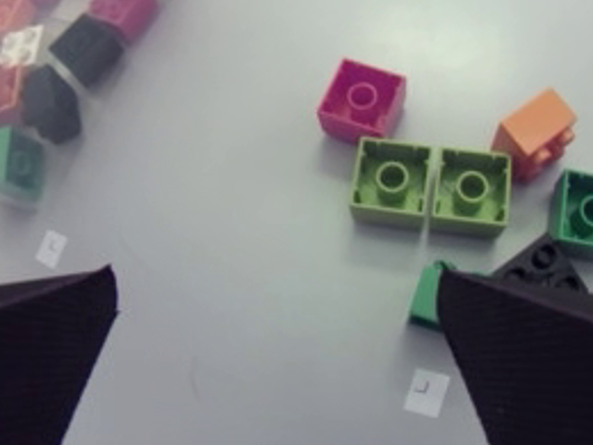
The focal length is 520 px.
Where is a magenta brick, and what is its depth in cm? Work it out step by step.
Location: (359, 108)
Edge pixels: (350, 140), (372, 68)
Size in the image = sqrt((372 - 350)^2 + (140 - 68)^2) = 75 px
Physical size: about 3.6 cm
Distance from the camera = focal length * physical size / size in the image = 520 * 3.6 / 75 = 25.0 cm
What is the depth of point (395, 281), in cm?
21.2
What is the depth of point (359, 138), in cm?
23.3
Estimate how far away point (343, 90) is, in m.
0.24
